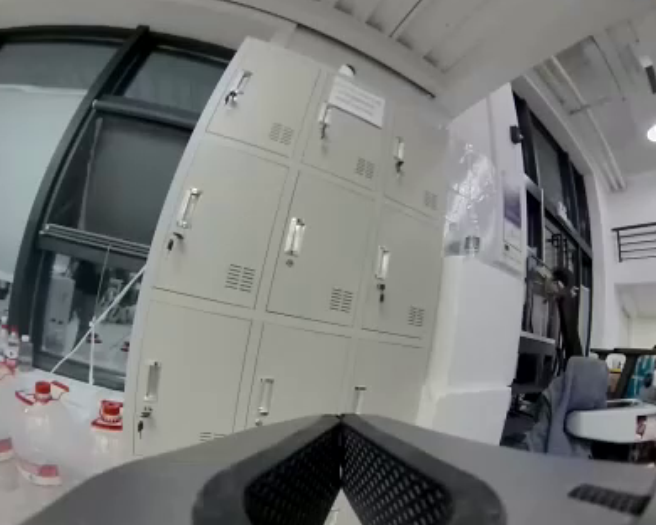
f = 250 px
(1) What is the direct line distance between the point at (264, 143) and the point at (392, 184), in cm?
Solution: 44.9 centimeters
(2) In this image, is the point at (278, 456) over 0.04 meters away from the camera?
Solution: Yes
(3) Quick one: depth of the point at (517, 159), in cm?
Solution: 198.3 centimeters
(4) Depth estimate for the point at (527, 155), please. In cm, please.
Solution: 261.4 centimeters
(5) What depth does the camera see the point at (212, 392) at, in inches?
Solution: 23.2 inches
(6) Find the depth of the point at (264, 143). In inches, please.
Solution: 28.3 inches
